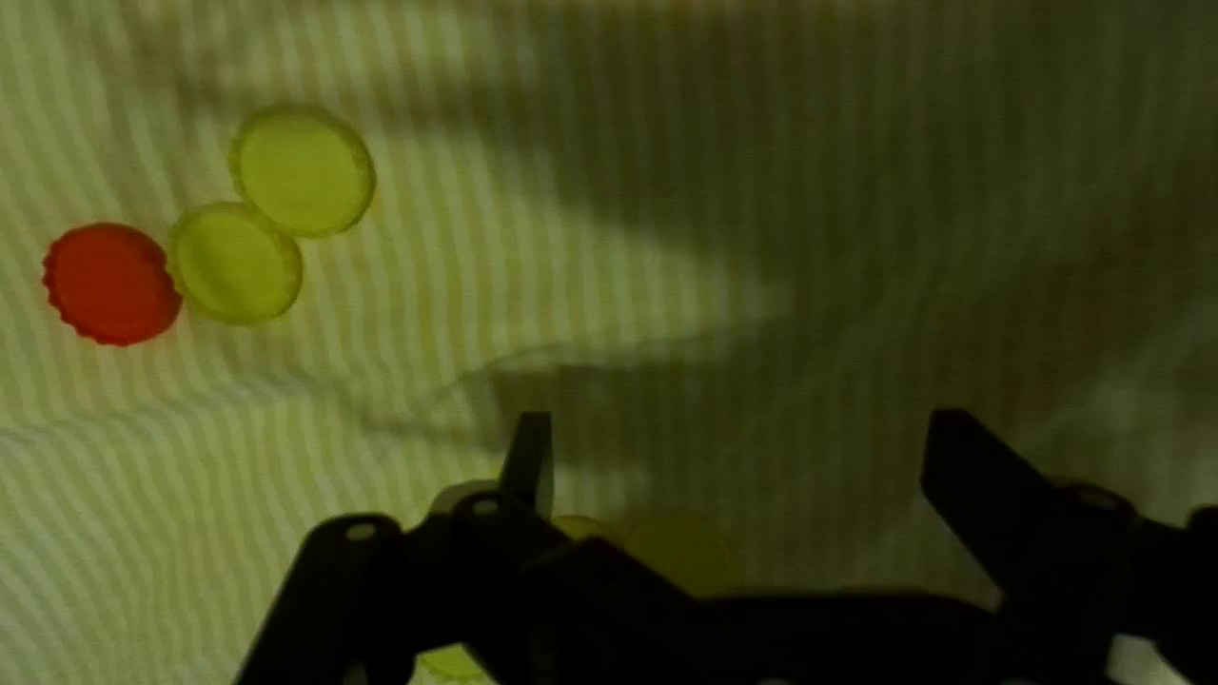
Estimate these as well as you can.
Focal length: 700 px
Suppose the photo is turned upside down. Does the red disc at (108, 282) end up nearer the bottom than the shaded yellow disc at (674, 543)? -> yes
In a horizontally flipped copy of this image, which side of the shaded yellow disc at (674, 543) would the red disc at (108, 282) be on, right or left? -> right
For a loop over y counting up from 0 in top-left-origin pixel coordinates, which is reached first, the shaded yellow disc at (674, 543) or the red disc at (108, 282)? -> the red disc
